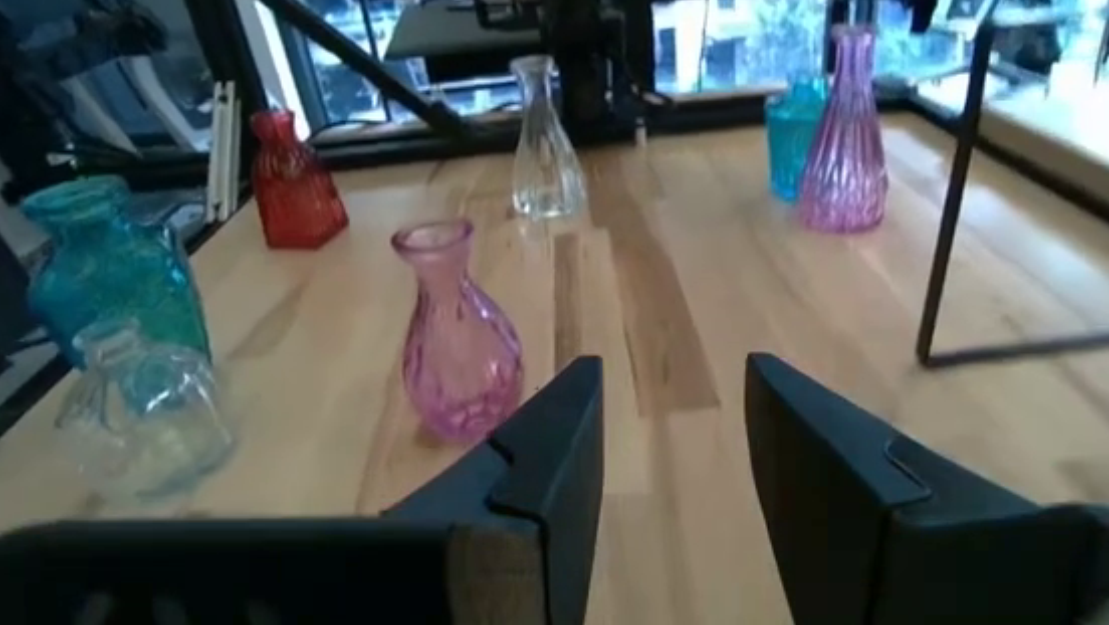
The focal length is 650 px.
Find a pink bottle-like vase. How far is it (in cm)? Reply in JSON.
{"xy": [463, 352], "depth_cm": 30.8}
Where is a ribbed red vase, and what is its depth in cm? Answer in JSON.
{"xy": [296, 195], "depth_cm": 54.3}
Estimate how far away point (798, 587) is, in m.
0.082
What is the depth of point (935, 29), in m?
3.247
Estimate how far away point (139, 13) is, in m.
0.824
